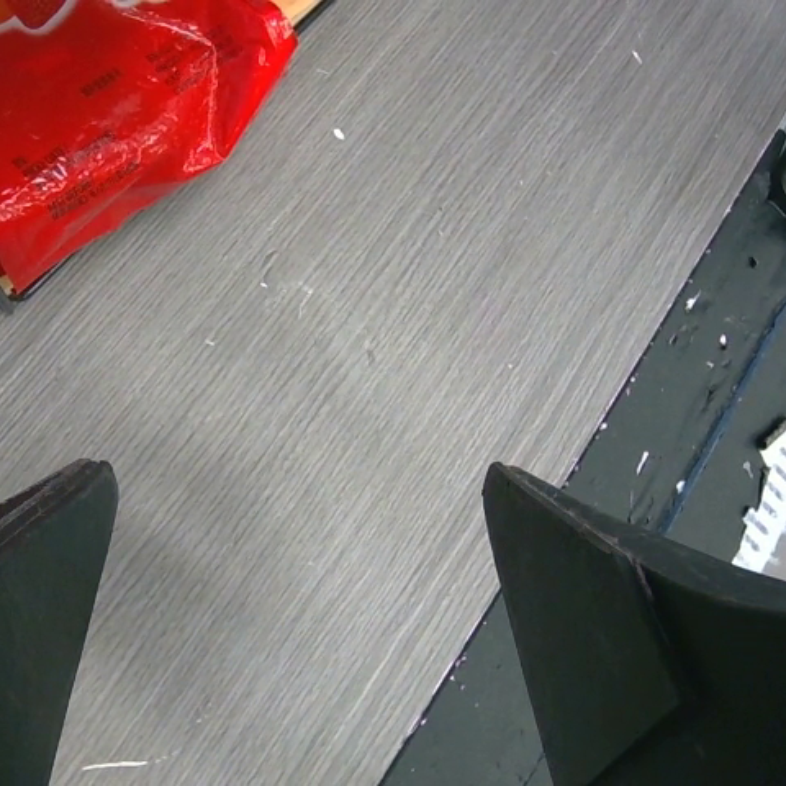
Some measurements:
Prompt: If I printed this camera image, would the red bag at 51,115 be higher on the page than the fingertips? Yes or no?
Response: yes

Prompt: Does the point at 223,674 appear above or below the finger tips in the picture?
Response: below

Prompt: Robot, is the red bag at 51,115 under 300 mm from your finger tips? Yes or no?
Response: yes

